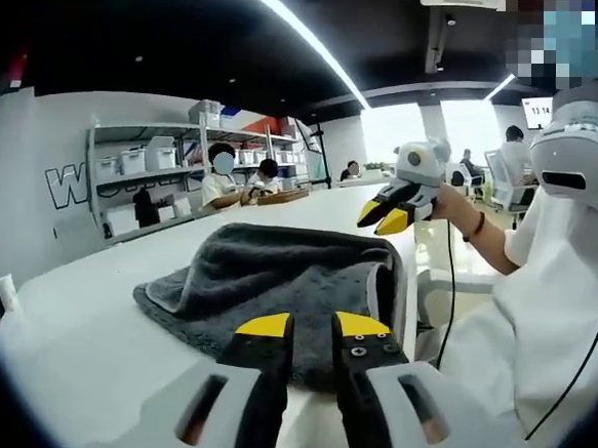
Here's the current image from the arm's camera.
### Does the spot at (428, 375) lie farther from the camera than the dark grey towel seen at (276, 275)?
no

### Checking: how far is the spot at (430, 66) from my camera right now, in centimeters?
282.9

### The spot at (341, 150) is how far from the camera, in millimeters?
5876

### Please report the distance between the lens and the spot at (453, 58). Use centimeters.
244.9

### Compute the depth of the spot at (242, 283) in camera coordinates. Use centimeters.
23.3

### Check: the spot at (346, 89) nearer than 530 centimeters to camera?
yes

